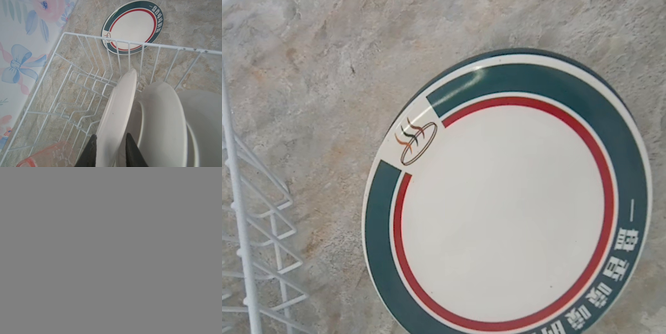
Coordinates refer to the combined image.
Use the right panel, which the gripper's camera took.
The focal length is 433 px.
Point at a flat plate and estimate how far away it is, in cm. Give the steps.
Position in the image: (506, 209)
Edges: (364, 192), (649, 219)
Apparent size = sqrt((649 - 364)**2 + (219 - 192)**2) = 286 px
True size ~ 17.8 cm
Depth = focal length * true size / apparent size = 433 * 17.8 / 286 = 26.9 cm
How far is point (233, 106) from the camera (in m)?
0.427
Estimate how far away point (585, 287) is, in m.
0.232
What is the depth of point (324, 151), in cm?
36.3
